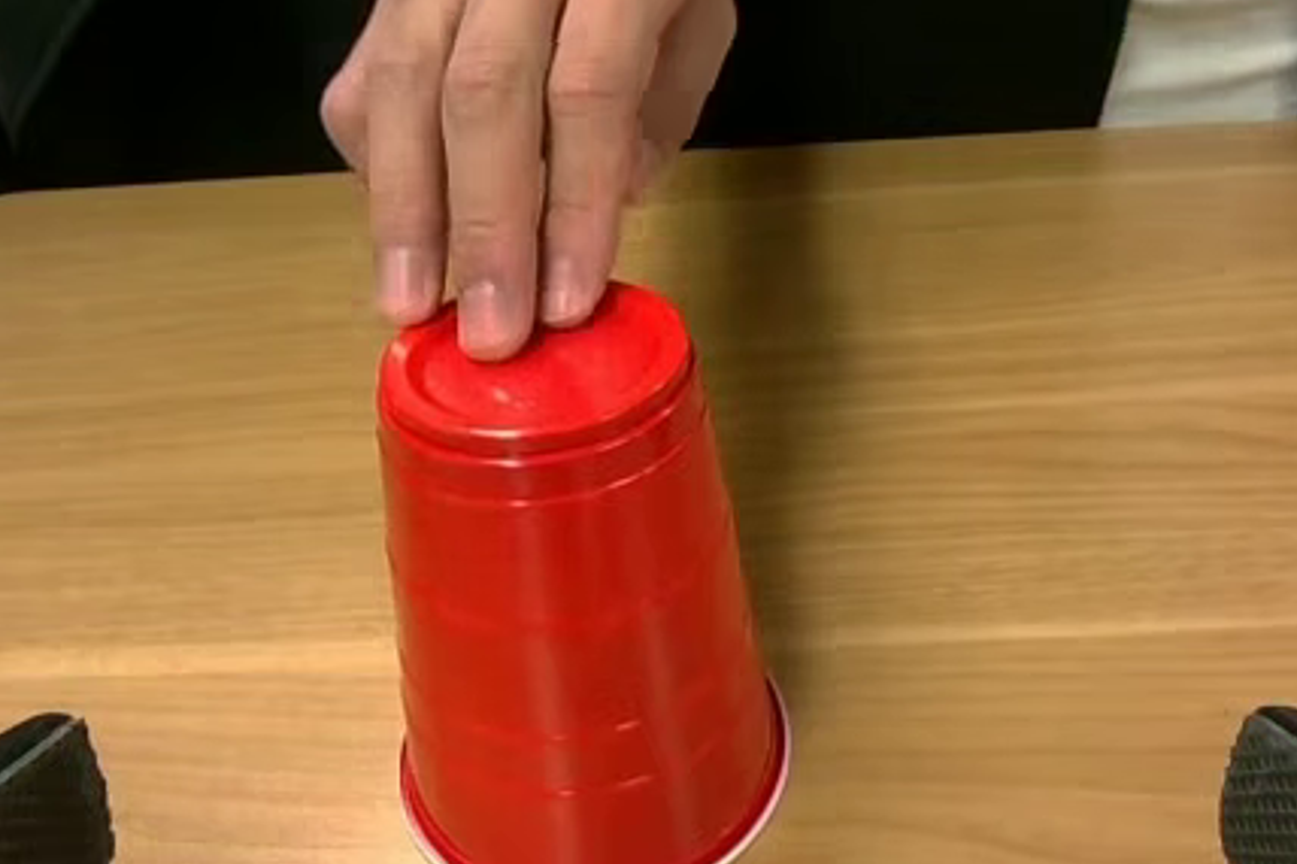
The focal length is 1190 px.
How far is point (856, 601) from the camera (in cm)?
32.6
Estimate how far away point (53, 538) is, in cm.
37.6
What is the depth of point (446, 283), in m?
0.240
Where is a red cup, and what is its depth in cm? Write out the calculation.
Location: (598, 744)
Opposite edges: (397, 631), (742, 580)
Size in the image = sqrt((742 - 397)**2 + (631 - 580)**2) = 349 px
Actual size ~ 7.1 cm
Depth = focal length * actual size / size in the image = 1190 * 7.1 / 349 = 24.2 cm
